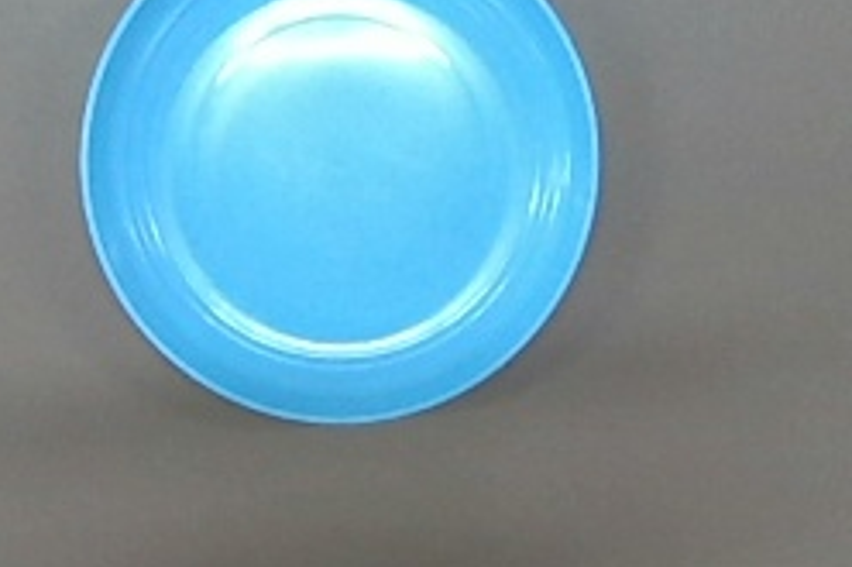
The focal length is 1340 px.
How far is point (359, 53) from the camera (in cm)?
51.4
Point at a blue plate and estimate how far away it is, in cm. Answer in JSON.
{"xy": [345, 128], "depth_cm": 52.1}
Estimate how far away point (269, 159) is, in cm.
52.4
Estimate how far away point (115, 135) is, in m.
0.511
